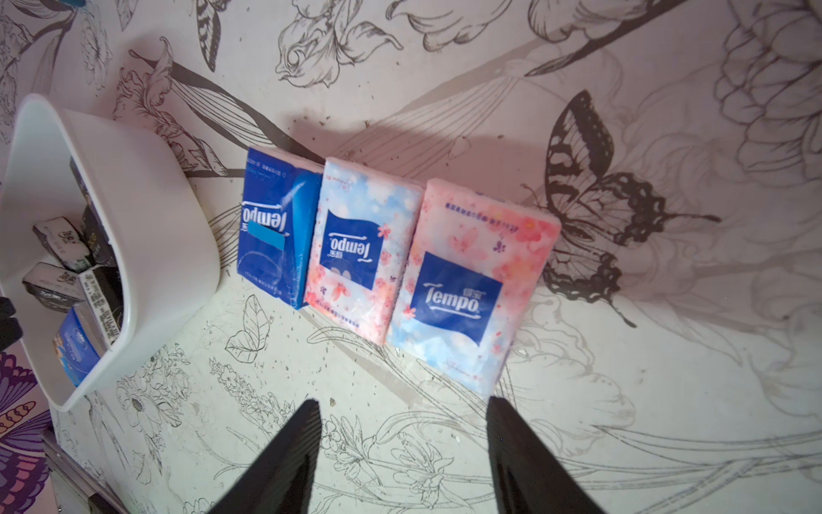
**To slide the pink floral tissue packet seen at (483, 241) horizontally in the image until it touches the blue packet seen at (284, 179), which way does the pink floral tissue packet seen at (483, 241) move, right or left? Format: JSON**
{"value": "left"}

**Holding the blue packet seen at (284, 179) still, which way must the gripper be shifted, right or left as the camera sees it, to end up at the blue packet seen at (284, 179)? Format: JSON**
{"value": "left"}

